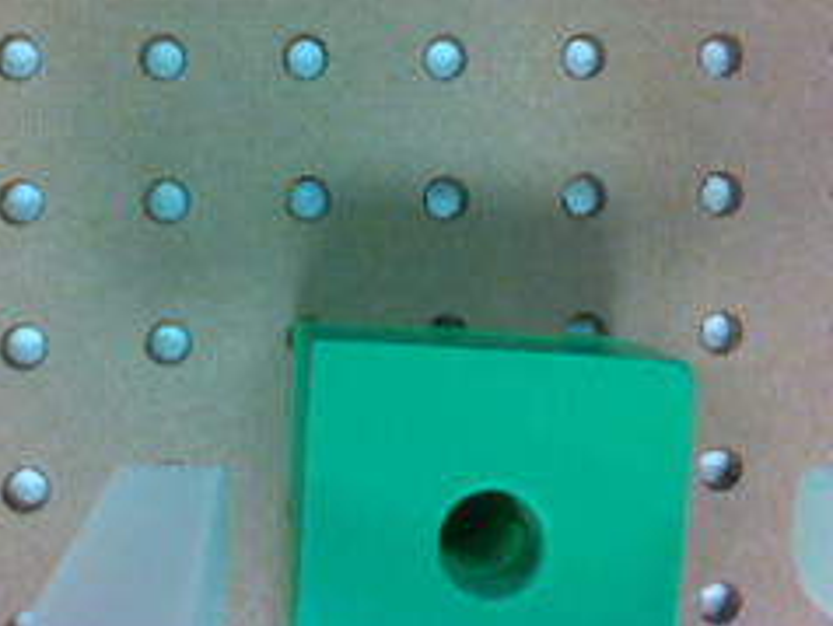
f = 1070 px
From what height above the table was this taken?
186mm
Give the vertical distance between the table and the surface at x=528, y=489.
30mm
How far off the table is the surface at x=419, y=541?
30mm
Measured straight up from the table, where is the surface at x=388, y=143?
0mm
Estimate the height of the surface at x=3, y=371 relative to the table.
0mm
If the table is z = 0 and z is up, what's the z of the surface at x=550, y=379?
30mm
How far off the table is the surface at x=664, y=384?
31mm
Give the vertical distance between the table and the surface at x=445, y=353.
30mm
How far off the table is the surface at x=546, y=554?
30mm
